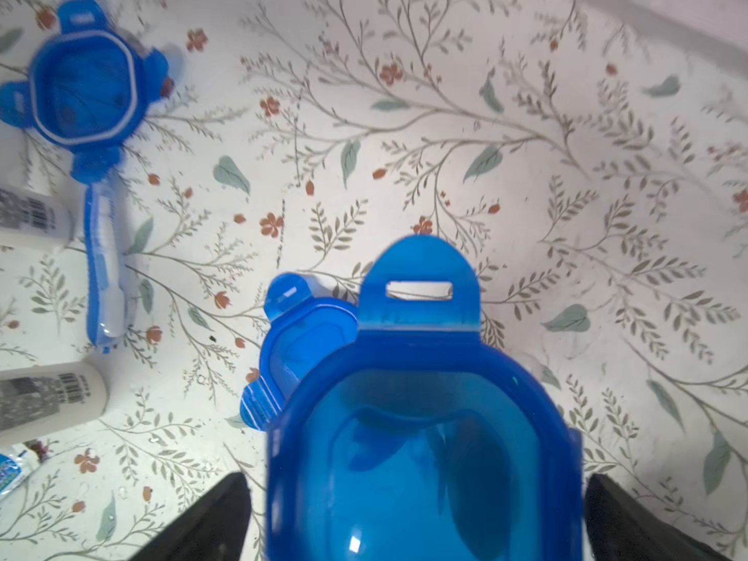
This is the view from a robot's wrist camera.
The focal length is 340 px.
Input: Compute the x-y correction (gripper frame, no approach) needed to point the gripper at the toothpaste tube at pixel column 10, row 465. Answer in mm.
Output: You'd move 282 millimetres left and 113 millimetres down.
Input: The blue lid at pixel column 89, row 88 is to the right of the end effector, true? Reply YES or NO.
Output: NO
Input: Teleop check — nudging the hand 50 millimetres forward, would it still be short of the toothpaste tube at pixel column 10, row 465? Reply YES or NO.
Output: YES
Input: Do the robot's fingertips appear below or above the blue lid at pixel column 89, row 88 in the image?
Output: In the image, the robot's fingertips are below the blue lid at pixel column 89, row 88.
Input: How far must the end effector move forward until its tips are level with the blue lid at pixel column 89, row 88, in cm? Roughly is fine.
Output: Something like 23 centimetres.
